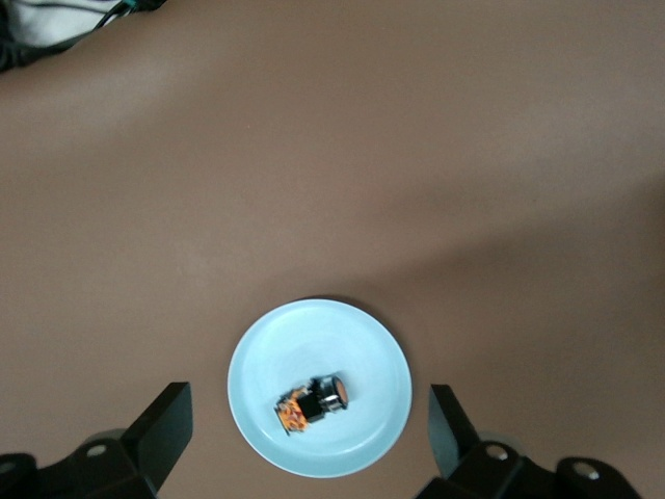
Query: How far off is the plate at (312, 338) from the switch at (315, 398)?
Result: 5.9 cm
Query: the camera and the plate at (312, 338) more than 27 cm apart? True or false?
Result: true
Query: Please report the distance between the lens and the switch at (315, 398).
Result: 39.5 cm
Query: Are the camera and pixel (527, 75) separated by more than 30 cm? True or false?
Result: true
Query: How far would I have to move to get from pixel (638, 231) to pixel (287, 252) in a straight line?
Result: 34.7 cm
